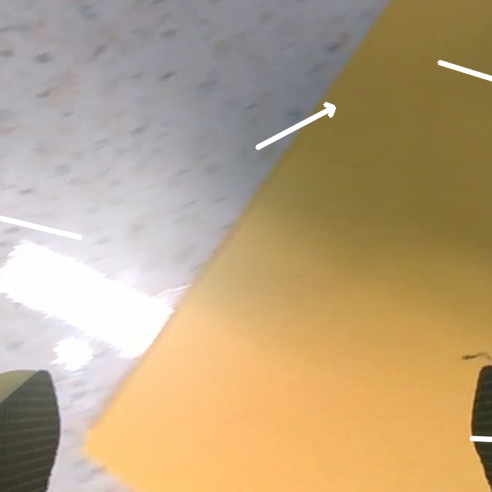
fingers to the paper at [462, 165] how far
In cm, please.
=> 7.0 centimetres
